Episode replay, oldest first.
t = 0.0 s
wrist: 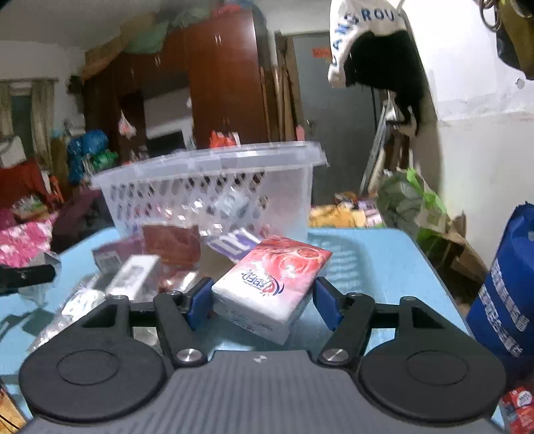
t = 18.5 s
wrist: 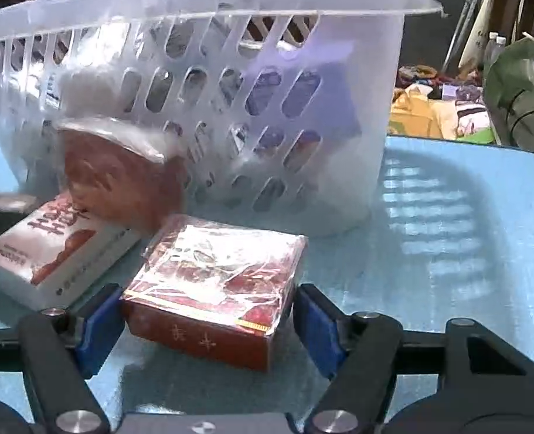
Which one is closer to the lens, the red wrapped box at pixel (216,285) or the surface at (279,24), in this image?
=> The red wrapped box at pixel (216,285)
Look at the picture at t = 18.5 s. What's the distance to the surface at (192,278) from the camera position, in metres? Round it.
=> About 0.13 m
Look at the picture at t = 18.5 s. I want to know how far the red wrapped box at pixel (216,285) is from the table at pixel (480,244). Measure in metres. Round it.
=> About 0.16 m
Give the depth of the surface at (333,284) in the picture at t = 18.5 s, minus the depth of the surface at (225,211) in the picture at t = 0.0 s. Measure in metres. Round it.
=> -0.04 m
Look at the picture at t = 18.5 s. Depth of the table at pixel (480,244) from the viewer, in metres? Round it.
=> About 0.21 m
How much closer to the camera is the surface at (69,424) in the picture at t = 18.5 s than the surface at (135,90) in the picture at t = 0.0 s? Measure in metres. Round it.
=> 2.38 m
